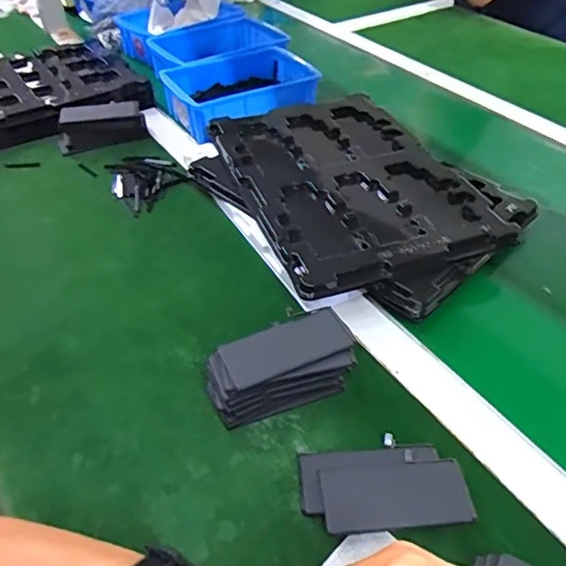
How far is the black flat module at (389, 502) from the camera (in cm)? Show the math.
Edge pixels: (323, 504), (468, 490)
True size ≈ 9.8 cm
Size in the image = √((468 − 323)² + (504 − 490)²) = 146 px
Focal length ≈ 540 px
Distance = focal length × true size ÷ size in the image = 540 × 9.8 ÷ 146 = 36.2 cm
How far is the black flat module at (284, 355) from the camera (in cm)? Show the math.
Edge pixels: (221, 381), (351, 333)
True size ≈ 10.4 cm
Size in the image = √((351 − 221)² + (381 − 333)²) = 139 px
Distance = focal length × true size ÷ size in the image = 540 × 10.4 ÷ 139 = 40.4 cm
